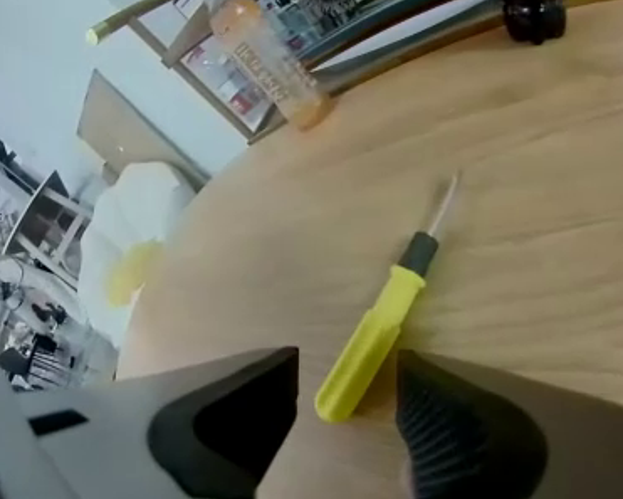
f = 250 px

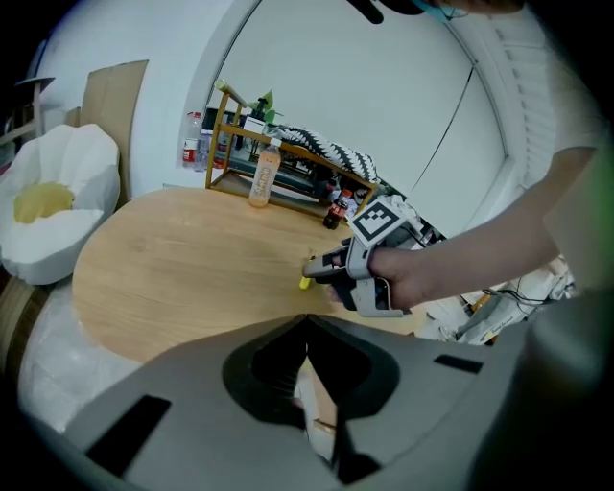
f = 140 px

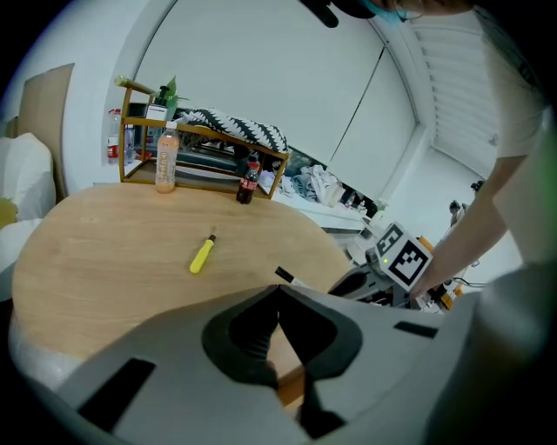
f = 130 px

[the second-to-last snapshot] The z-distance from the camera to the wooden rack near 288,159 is 71.8 cm.
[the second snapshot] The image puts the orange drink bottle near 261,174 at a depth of 39.8 cm.
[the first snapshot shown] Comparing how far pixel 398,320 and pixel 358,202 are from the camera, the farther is pixel 358,202.
